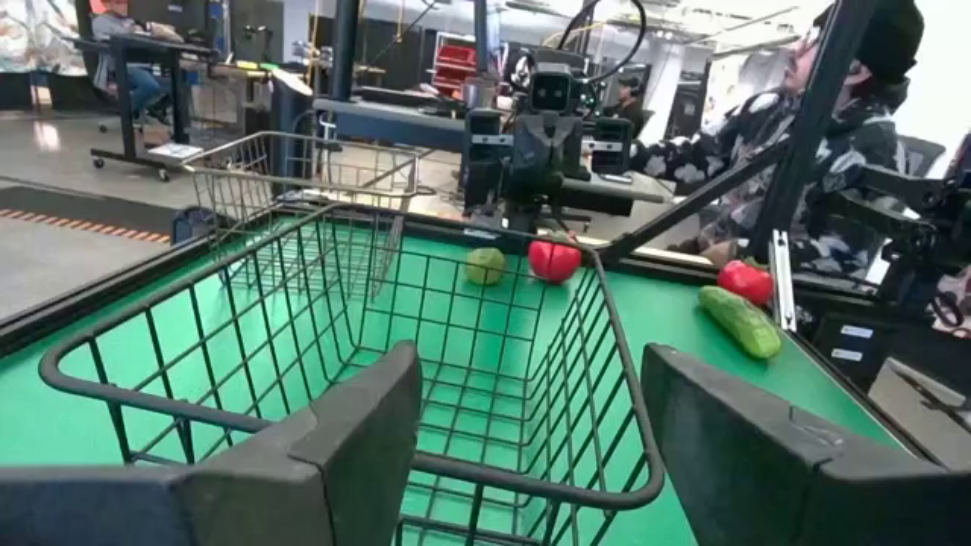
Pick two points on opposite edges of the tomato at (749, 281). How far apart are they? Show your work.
Actual span ≈ 6.9 cm
Edge pixels: (723, 268), (771, 293)
Span in pixels = √((771 − 723)² + (293 − 268)²) = 54 px
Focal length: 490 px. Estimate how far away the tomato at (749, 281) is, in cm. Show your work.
Depth = focal length × actual span / span in pixels = 490 × 6.9 / 54 = 62.6 cm
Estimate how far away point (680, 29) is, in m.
3.680
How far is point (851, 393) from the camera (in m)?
0.496
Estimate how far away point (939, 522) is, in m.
0.043
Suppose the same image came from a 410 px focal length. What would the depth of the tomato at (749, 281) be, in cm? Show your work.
Depth = focal length × actual span / span in pixels = 410 × 6.9 / 54 = 52.4 cm
